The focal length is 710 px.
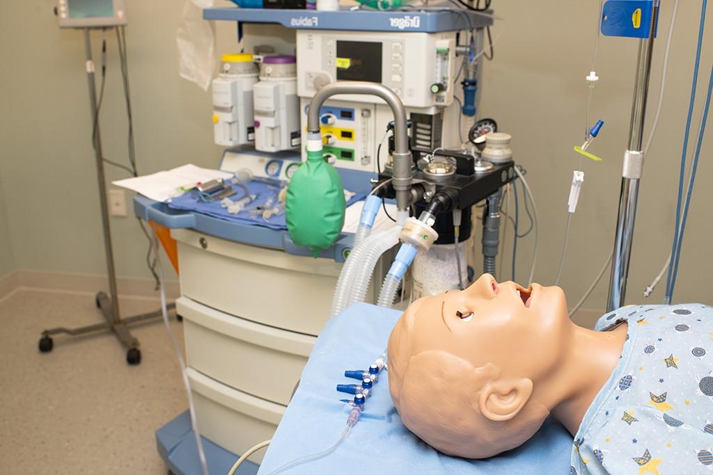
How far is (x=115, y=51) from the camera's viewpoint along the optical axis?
302cm

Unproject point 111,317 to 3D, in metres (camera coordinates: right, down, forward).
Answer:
(-1.08, 0.35, 3.12)

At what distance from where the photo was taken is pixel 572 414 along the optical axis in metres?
1.07

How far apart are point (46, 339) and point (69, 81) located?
112 cm

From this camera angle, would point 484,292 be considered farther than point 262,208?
No

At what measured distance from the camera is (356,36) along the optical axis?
1886 mm

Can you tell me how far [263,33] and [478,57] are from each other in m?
0.68

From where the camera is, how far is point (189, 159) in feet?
10.2

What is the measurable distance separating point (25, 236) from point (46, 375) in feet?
3.07

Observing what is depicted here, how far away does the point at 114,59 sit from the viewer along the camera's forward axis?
3.03 metres

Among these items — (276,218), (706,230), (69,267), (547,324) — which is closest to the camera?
(547,324)

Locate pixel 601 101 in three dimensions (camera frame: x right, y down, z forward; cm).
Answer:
(90, -50, 260)

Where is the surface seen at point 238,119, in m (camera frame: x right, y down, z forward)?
(-0.36, -0.36, 2.13)

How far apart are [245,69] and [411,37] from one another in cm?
58

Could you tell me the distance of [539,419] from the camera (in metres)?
1.04

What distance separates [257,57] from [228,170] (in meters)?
0.37

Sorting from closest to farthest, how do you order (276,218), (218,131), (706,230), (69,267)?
1. (276,218)
2. (218,131)
3. (706,230)
4. (69,267)

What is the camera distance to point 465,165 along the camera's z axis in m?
1.58

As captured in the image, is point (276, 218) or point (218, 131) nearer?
point (276, 218)

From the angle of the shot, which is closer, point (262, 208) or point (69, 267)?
point (262, 208)

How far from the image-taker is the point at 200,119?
3031 mm

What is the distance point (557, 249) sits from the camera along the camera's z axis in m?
2.82

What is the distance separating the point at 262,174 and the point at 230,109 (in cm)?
22
